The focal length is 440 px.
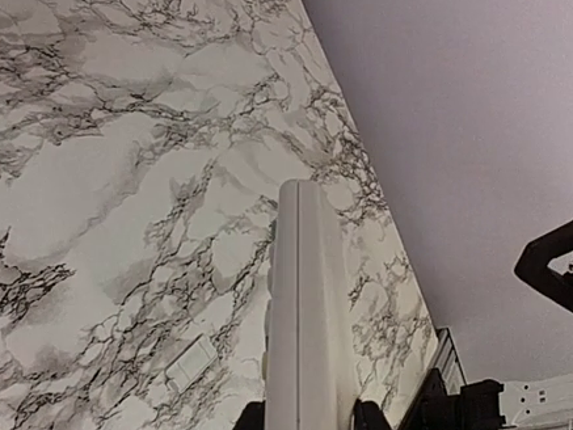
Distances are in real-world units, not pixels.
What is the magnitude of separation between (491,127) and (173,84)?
0.508m

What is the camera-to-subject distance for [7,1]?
0.970ft

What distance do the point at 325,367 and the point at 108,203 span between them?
29.9 cm

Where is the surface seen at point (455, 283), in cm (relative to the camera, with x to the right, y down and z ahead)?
(30.9, 12.9, 76.7)

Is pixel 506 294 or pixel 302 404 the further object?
pixel 506 294

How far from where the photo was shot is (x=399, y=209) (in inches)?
31.05

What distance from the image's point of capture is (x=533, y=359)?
0.721m

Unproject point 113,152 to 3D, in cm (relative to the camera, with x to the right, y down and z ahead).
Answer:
(-14.8, -5.2, 35.7)

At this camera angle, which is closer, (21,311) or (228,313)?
(21,311)

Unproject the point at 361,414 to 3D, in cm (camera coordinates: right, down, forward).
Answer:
(1.5, 4.1, 8.4)

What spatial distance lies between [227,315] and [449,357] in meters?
0.557

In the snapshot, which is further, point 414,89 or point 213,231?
point 414,89

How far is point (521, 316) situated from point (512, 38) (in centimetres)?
48.8

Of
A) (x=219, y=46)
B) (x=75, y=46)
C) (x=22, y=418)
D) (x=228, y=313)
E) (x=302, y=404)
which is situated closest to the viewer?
(x=302, y=404)

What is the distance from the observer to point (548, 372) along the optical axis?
70.8 centimetres

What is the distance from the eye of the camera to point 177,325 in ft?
1.183

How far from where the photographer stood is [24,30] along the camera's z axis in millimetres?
306

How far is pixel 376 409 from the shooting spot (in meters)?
0.087

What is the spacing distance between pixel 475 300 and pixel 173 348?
1.973ft

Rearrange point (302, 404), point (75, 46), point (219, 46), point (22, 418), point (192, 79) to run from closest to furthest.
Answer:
point (302, 404) < point (22, 418) < point (75, 46) < point (192, 79) < point (219, 46)

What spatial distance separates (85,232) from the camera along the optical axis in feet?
1.042

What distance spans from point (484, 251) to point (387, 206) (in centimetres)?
19.6

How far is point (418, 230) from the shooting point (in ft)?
2.558
